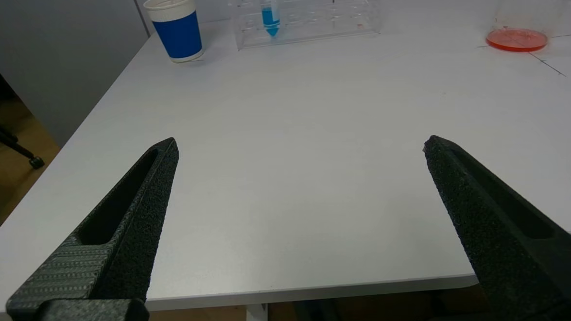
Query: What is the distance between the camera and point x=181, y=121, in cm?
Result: 38.2 cm
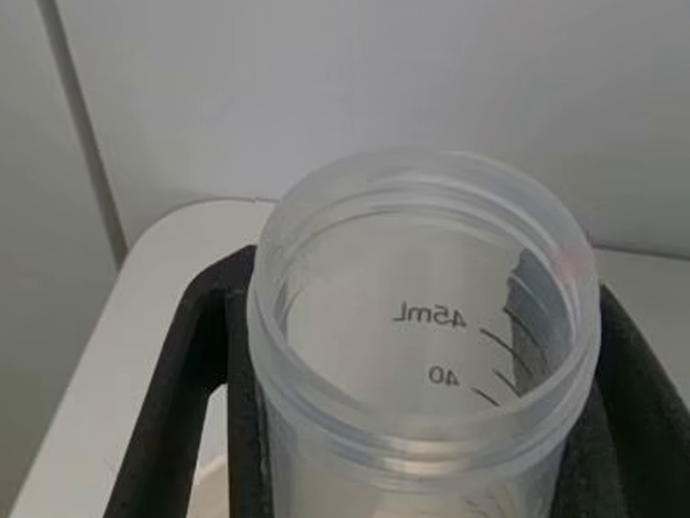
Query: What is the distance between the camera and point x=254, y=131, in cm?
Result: 34.9 cm
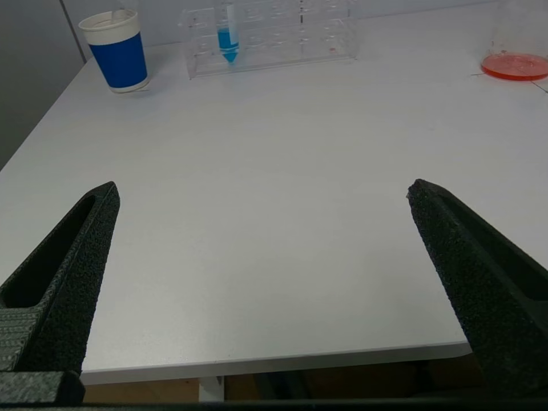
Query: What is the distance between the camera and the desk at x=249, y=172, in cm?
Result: 34.6 cm
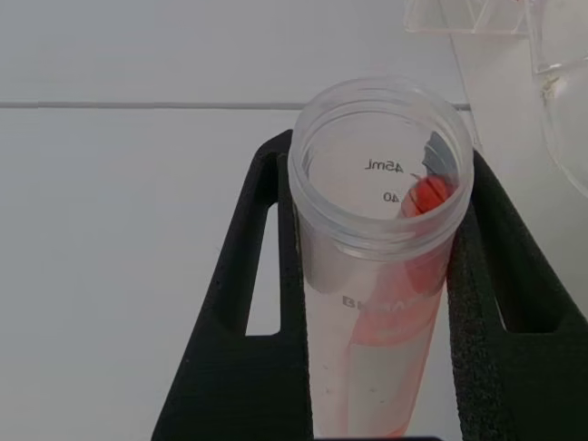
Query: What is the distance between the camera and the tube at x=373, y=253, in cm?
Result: 10.1 cm
